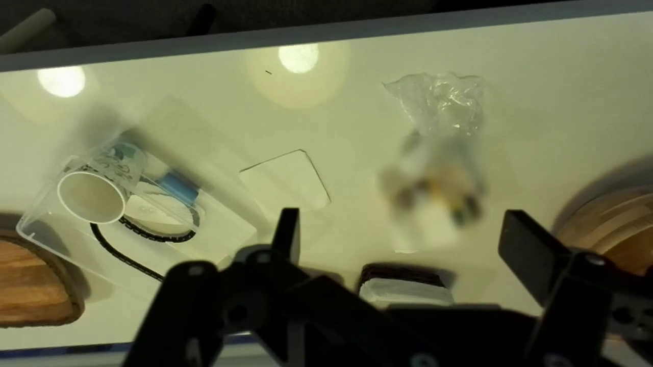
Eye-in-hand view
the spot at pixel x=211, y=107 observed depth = 22.3 in
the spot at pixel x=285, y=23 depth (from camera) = 52.1 in
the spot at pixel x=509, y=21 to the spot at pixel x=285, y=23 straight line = 38.6 in
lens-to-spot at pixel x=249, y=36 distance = 20.9 in
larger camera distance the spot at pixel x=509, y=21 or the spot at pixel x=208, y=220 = the spot at pixel x=208, y=220
